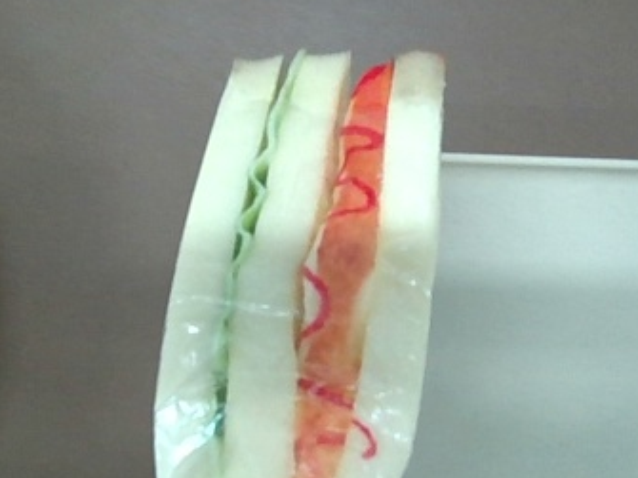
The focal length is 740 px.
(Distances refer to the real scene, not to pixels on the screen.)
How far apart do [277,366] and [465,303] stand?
0.593 feet

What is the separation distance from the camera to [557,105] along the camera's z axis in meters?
0.29

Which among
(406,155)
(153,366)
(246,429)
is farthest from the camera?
(153,366)

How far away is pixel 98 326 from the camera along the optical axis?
0.31 meters

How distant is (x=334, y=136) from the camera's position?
15.2cm

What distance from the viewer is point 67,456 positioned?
31.7cm

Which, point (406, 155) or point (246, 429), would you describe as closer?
point (246, 429)

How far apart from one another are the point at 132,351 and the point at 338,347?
198mm

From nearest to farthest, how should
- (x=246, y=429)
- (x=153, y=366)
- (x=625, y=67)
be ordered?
1. (x=246, y=429)
2. (x=625, y=67)
3. (x=153, y=366)

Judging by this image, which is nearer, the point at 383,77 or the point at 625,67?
the point at 383,77

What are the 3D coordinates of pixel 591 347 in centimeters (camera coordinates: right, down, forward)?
(11.2, 4.5, 29.8)

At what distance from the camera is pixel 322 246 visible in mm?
140

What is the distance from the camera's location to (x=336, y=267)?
13.8cm

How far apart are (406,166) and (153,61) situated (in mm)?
180

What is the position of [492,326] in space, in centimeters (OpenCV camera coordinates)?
(7.1, 3.6, 29.9)

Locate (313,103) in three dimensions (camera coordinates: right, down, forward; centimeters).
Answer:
(-0.1, -2.8, 15.5)

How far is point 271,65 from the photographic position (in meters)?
0.16

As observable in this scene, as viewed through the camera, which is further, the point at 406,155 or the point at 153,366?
the point at 153,366

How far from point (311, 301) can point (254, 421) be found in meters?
0.02

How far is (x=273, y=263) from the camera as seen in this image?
5.45 inches

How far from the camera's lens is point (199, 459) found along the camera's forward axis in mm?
125

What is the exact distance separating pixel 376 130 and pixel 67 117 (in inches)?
7.41

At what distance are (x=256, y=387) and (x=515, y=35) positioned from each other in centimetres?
20.8
